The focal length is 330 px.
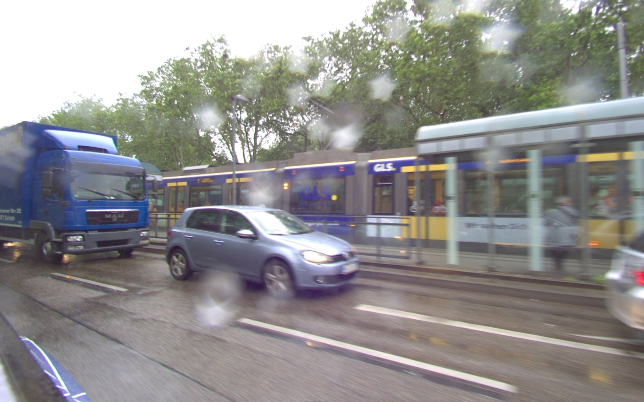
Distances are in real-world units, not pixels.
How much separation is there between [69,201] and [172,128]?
27.7 meters

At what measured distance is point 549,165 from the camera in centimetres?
805

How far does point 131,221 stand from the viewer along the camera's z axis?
31.3ft

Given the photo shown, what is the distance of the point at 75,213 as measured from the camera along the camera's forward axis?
8.43 m

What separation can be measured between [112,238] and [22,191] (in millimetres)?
2997

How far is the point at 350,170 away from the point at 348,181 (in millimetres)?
362

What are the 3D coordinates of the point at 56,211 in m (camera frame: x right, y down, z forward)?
(-6.61, 0.28, 8.51)

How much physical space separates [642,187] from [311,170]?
8517 millimetres

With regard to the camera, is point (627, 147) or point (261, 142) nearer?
point (627, 147)

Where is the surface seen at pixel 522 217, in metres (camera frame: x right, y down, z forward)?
(5.11, 0.44, 8.33)

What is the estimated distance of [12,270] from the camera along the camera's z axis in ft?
26.5

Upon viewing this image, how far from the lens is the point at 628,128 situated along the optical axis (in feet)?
17.0

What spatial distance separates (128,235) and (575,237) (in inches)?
410

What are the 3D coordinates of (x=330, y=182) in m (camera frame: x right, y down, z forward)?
(0.45, -0.57, 11.45)

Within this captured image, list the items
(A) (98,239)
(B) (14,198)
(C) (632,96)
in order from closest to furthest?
1. (C) (632,96)
2. (A) (98,239)
3. (B) (14,198)

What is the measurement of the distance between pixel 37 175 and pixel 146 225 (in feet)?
10.3

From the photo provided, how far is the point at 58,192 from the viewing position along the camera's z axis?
910 centimetres

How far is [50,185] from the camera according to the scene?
324 inches

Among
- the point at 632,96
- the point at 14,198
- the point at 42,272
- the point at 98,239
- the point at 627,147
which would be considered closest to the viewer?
the point at 632,96

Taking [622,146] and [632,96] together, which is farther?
[622,146]

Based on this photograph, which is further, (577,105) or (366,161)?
(366,161)

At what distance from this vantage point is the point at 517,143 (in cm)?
604

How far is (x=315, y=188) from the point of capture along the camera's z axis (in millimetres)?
11708
